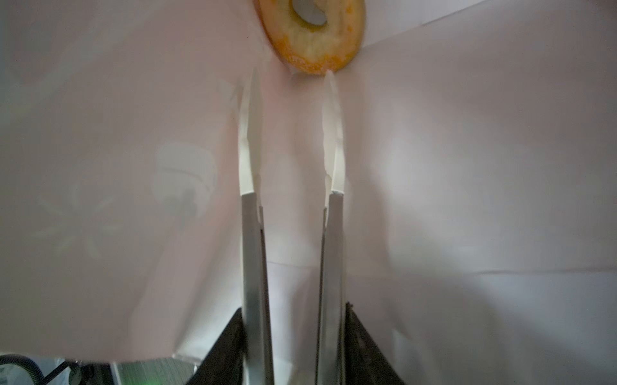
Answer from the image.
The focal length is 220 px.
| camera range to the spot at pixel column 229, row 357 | 2.5 inches |
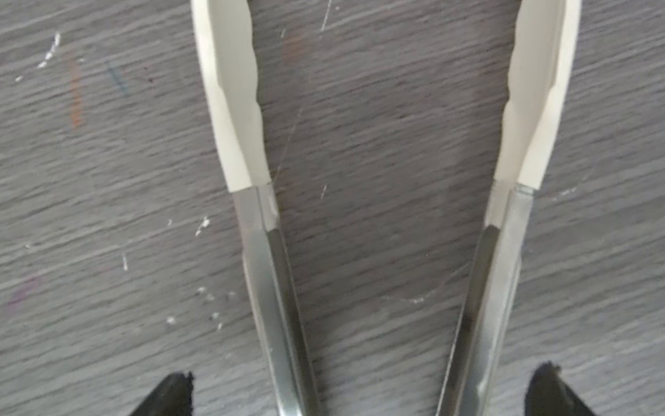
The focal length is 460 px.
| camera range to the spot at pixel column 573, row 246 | 5.6 inches |
